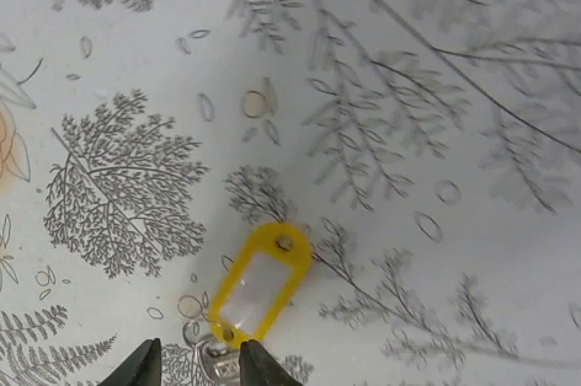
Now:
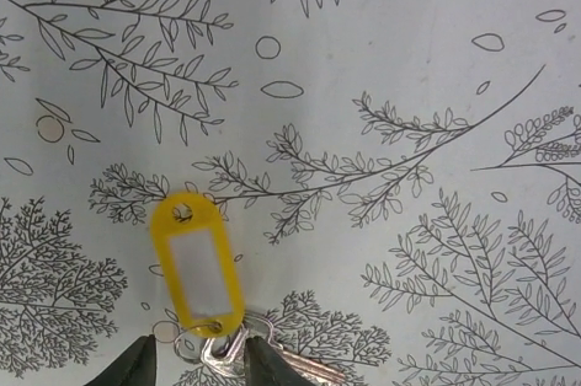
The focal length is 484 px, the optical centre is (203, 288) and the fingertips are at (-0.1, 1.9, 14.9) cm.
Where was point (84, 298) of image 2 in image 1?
[157, 234]
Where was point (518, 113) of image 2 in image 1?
[549, 376]
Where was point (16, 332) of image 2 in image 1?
[83, 213]
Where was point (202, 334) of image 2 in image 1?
[214, 331]
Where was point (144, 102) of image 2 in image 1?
[334, 149]
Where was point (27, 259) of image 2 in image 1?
[144, 173]
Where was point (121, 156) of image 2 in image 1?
[281, 168]
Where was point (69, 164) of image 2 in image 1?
[241, 139]
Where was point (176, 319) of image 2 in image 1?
[206, 305]
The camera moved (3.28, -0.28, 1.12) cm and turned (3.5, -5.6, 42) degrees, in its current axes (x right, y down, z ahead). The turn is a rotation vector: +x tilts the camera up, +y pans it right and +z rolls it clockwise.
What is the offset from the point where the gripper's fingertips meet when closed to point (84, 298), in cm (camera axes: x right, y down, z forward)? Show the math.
In image 1: (157, 234)
Lens distortion: small
With the camera's turn undone = (157, 234) rotated by (-3.5, 5.6, -42) degrees = (187, 289)
Disparity in x = 187 - 84 = 103 px
Pixels from centre = 187 - 203 = -16 px
Depth = (focal length * move right - pixels from centre * move ahead) / disparity = (484 * 3.28 - (-16) * 1.12) / 103 = (1587.52 - (-17.92)) / 103 = 1605.44 / 103 = 15.6 cm
Right of the camera = (x - centre x) * depth / focal length = (84 - 203) * 15.6 / 484 = -3.8 cm
Down from the camera = (y - centre y) * depth / focal length = (298 - 288) * 15.6 / 484 = 0.3 cm
From the fingertips = (right, down, depth) - fingertips = (-3.8, 0.3, 15.6) - (-0.1, 1.9, 14.9) = (-3.7, -1.6, 0.7) cm
Between the fingers? no
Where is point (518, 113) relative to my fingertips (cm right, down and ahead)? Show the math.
In image 1: (549, 376)
Lens distortion: small
With the camera's turn undone = (549, 376) rotated by (-3.5, 5.6, -42) degrees = (599, 120)
Disparity in x = 599 - 518 = 81 px
Pixels from centre = 599 - 203 = 396 px
Depth = (focal length * move right - pixels from centre * move ahead) / disparity = (484 * 3.28 - 396 * 1.12) / 81 = (1587.52 - 443.52) / 81 = 1144 / 81 = 14.1 cm
Right of the camera ≈ 9.3 cm
Down from the camera ≈ -5.2 cm
From the fingertips = (right, down, depth) - fingertips = (9.3, -5.2, 14.1) - (-0.1, 1.9, 14.9) = (9.4, -7.1, -0.8) cm
Between the fingers? no
